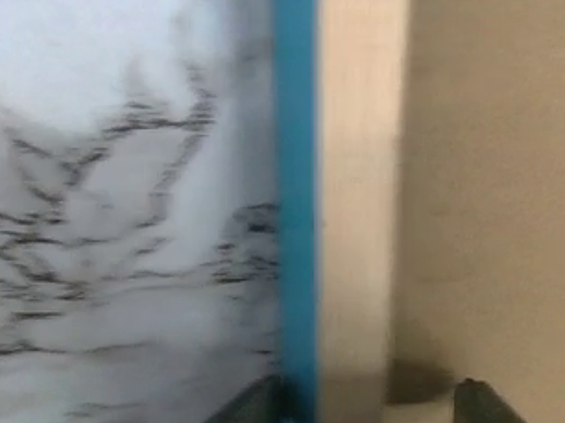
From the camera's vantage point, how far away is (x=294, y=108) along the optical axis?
0.393ft

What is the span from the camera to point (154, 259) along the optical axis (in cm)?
13.1

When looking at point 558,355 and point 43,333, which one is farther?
point 558,355

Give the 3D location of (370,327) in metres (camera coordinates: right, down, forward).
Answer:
(0.015, 0.020, 0.126)

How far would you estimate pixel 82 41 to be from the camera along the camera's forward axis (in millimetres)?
115

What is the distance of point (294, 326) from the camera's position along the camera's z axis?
13.4 cm

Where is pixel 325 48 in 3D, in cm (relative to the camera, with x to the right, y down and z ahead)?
(0.7, -2.3, 10.8)

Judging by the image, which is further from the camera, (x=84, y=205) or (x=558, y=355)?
(x=558, y=355)

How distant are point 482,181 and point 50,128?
0.243 feet

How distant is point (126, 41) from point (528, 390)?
0.353ft

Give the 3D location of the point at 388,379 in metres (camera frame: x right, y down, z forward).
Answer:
(0.022, 0.035, 0.146)

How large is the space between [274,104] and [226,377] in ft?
0.180

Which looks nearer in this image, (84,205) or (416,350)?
(84,205)

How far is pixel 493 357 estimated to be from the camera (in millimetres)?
149

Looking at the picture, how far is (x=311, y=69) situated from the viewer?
0.365ft

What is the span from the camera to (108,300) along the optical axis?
5.16 inches

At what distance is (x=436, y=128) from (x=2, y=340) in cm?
8.2

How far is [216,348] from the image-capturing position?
0.465 feet

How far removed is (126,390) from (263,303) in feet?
0.099

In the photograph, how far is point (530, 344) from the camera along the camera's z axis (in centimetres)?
14.9
